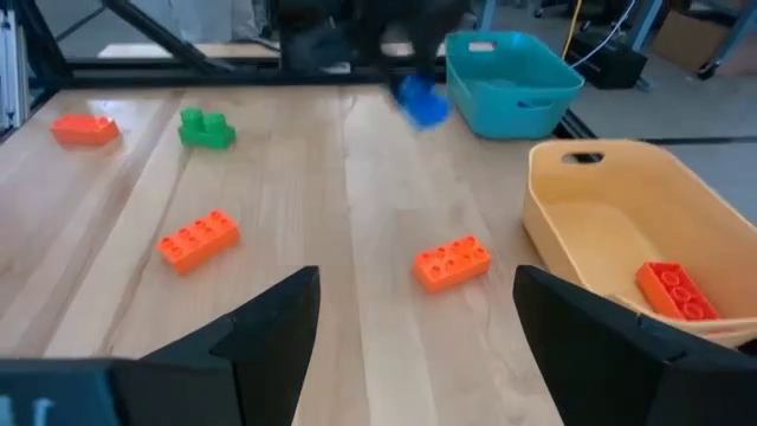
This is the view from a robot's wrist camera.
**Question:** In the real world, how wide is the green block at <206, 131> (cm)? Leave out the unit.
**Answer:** 4.0

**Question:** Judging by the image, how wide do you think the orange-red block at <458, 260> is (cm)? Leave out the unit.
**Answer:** 3.5

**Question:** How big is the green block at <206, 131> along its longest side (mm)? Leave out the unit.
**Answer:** 62

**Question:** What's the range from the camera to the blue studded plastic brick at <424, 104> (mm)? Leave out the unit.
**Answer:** 360

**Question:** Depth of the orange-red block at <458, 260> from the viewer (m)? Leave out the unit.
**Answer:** 0.334

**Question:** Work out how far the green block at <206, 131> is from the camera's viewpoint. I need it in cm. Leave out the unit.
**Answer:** 46.0

